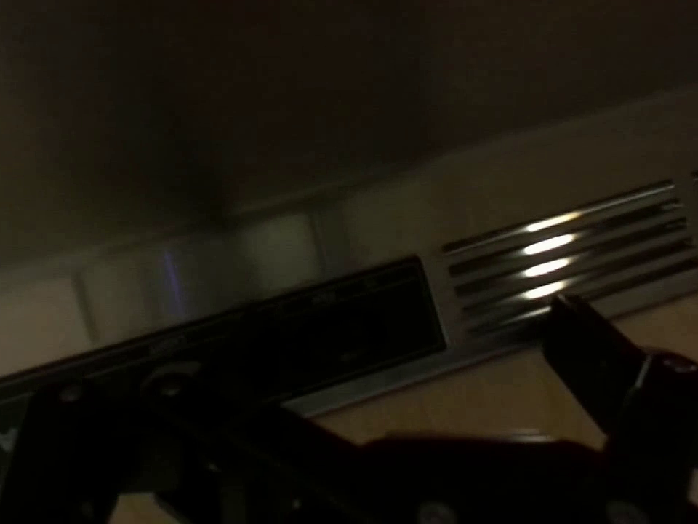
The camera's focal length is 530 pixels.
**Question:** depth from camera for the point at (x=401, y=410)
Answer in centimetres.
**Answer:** 16.2 cm

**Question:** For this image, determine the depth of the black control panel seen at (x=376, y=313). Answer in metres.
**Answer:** 0.160 m

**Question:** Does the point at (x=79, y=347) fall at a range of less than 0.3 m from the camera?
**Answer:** yes

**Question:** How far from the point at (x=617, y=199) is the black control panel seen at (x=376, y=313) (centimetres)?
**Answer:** 8.6 cm

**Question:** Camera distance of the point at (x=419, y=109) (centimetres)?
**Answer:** 15.5 cm

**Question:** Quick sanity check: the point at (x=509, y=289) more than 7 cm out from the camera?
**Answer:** yes

